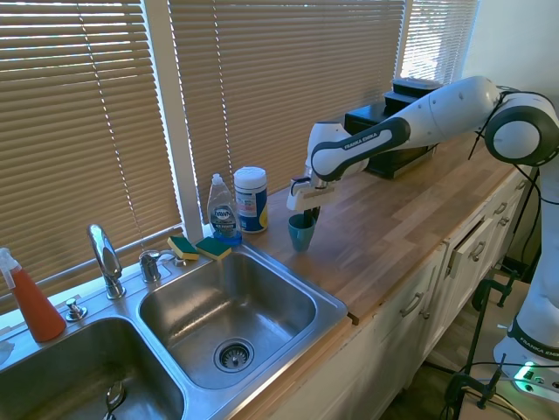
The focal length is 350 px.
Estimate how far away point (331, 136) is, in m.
0.94
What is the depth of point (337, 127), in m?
0.94
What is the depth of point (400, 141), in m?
0.76
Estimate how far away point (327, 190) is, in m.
1.07
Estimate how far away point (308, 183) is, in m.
1.00
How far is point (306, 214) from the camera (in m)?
1.07
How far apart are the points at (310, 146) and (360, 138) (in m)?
0.20
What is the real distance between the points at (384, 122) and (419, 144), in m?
0.09
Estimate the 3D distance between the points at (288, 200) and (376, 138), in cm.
31.8
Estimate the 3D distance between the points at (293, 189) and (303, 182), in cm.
3.9
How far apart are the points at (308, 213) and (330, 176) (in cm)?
22.2
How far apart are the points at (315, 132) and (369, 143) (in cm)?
20.2
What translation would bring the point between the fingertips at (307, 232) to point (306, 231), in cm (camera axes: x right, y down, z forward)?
-0.4, -0.3, -1.0
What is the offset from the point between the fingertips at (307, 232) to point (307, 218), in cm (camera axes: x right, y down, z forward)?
-0.3, -4.5, -3.6
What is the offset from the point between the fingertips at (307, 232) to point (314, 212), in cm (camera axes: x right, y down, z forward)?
1.8, -6.4, -3.7
